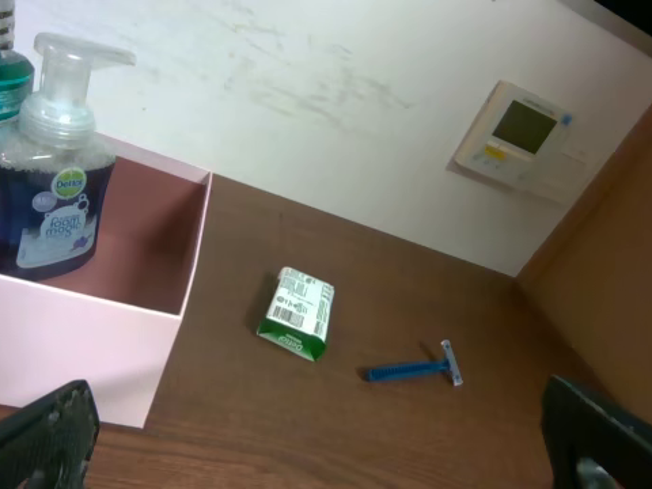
Where along the depth axis is the surface at <341, 406>, counting from the camera?
Answer: 34.4cm.
If I'm looking through this camera, how far away is the surface at <124, 75>?
Answer: 52.1cm.
Distance of the surface at <598, 431> from camera < 14cm?
Answer: Yes.
Is the surface at <404, 241> or the surface at <382, 78> the nearer one?
Answer: The surface at <382, 78>.
I want to know how far the surface at <504, 109> is from the camera.
Answer: 60.8cm.
Give the depth of the surface at <515, 131> relative to the camera.
Answer: 62.8cm.
Compute the norm of the vector from the surface at <598, 431> to the surface at <124, 75>.
Answer: 58.2cm.
